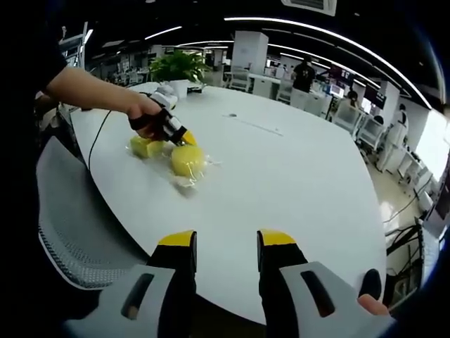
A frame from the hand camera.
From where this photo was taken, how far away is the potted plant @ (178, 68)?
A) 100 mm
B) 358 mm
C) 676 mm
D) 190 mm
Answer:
C
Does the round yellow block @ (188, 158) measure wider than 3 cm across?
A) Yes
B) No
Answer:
A
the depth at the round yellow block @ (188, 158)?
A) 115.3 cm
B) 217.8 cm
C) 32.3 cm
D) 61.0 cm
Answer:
C
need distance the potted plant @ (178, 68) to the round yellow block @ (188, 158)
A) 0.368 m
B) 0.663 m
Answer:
B
